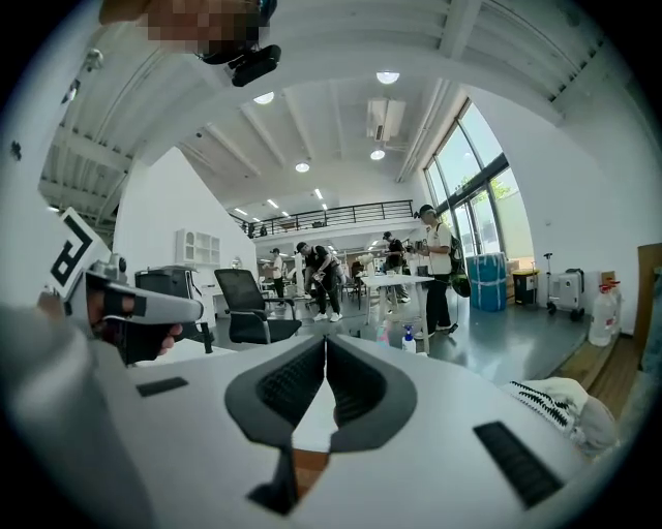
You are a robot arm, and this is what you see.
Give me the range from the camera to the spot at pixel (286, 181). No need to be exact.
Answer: around 615 centimeters
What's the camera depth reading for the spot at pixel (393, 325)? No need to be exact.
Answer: around 204 centimeters
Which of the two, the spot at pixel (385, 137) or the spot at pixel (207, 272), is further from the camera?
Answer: the spot at pixel (385, 137)
